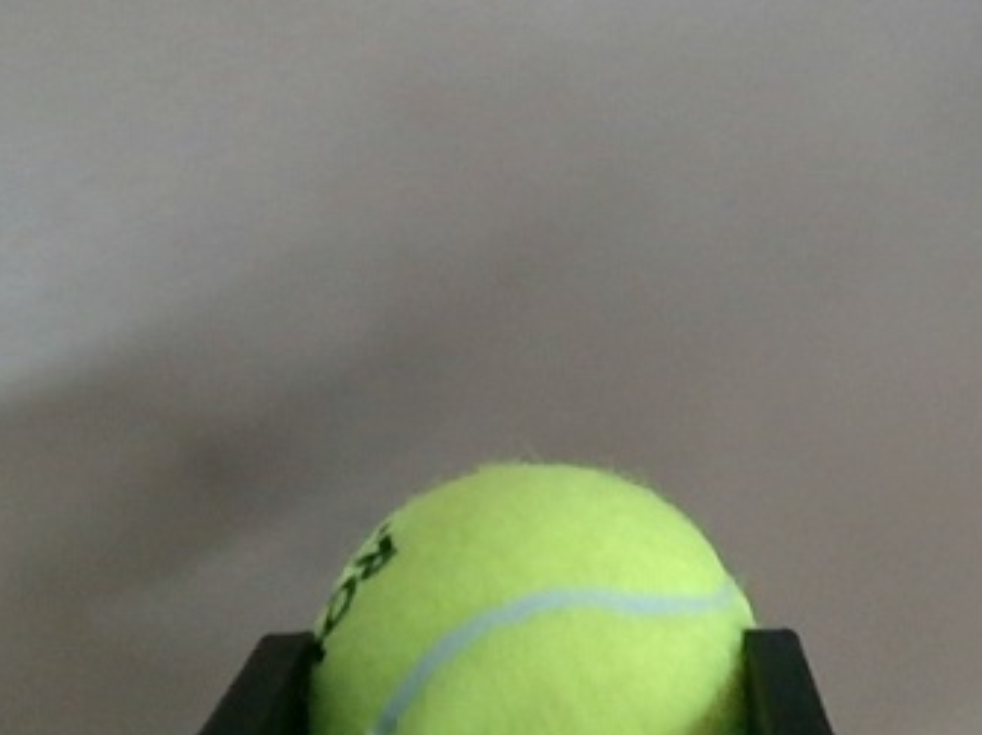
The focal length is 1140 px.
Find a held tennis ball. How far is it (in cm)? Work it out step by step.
Pixel: (533, 704)
Opposite edges: (310, 715), (742, 715)
Size in the image = 742 - 310 = 432 px
Real size ≈ 5.4 cm
Depth = focal length · real size / size in the image = 1140 · 5.4 / 432 = 14.2 cm
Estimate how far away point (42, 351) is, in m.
0.40
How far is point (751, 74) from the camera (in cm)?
37.6
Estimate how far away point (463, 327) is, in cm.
39.9
